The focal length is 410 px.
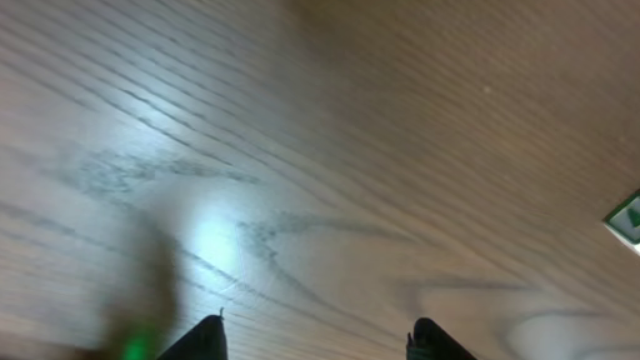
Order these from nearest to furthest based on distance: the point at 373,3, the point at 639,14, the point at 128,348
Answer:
1. the point at 373,3
2. the point at 639,14
3. the point at 128,348

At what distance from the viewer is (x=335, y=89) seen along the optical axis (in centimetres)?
20.9

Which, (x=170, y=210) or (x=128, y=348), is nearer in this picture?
(x=170, y=210)

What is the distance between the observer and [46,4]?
0.174 metres

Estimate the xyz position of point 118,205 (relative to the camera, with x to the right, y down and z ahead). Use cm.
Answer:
(-11.0, 1.4, 22.0)

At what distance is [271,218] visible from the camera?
23.8 cm

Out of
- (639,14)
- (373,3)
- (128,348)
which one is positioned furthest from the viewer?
(128,348)

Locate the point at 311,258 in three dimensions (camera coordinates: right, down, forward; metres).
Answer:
(-0.005, 0.049, 0.255)

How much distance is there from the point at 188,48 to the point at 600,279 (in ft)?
1.070

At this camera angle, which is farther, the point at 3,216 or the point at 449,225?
the point at 449,225

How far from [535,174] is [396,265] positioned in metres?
0.103

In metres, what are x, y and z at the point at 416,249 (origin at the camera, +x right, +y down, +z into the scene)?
(0.063, 0.045, 0.264)

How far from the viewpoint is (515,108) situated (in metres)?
0.228

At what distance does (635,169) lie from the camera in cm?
26.0

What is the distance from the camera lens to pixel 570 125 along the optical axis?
0.239 m

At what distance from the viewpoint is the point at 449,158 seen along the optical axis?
0.237 metres

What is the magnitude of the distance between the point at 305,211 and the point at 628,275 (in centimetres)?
25.9

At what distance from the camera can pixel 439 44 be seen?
20.6 centimetres

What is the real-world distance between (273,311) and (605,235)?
239mm

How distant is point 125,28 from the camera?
0.598 feet

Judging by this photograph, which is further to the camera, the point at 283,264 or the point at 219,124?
the point at 283,264

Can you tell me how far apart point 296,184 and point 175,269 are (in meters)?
0.092
